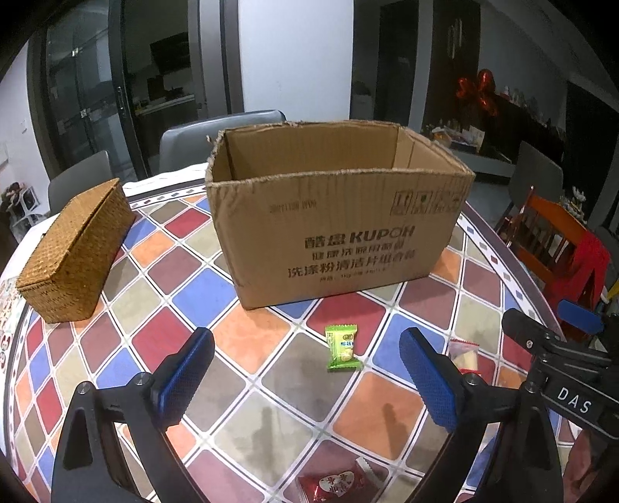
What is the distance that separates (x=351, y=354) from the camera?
7.84 inches

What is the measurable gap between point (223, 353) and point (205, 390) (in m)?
0.042

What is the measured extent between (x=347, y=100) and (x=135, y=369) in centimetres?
142.8

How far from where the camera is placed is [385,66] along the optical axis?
2221 mm

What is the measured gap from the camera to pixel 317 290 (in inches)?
9.54

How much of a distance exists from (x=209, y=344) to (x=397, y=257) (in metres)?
0.191

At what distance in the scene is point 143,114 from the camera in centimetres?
214.9

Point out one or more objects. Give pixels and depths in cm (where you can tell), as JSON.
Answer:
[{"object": "green packet", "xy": [341, 347], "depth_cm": 20.5}, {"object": "lidded woven basket", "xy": [76, 252]}, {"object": "red heart-printed packet", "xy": [335, 486]}, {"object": "open cardboard box", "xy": [337, 228], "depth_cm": 18.2}, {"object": "tiled worktop", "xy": [220, 339], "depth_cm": 22.2}]

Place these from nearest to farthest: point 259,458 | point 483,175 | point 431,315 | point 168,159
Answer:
point 259,458
point 431,315
point 168,159
point 483,175

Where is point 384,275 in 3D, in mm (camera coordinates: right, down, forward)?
(84, 13, 247)

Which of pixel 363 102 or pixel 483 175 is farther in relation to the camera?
pixel 363 102

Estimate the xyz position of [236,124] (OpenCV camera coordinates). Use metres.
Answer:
(-0.186, -0.368, 0.535)

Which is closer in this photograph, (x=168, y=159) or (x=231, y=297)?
(x=231, y=297)

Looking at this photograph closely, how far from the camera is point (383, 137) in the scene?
26.8cm

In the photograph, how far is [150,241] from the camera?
33.0 cm

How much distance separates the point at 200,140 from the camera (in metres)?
0.531

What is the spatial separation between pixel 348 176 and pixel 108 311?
1.087 feet

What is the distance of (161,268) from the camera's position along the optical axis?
29.0 cm
